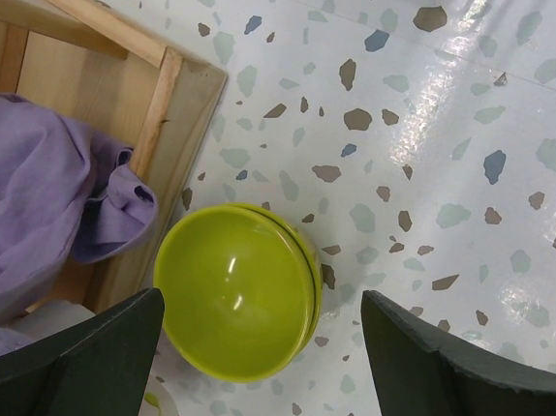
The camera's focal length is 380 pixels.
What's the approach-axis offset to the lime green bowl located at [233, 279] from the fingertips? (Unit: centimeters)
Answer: The lime green bowl located at [233, 279]: 7.7 centimeters.
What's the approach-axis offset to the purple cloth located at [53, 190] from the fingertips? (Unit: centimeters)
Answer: The purple cloth located at [53, 190]: 11.0 centimeters.
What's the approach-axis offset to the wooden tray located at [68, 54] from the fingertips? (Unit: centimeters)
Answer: The wooden tray located at [68, 54]: 27.0 centimeters.
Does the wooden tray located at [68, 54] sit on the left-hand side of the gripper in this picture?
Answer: Yep
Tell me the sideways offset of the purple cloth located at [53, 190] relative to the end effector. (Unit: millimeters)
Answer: It comes to 144 millimeters left.
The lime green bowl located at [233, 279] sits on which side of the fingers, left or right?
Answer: From what I can see, left.
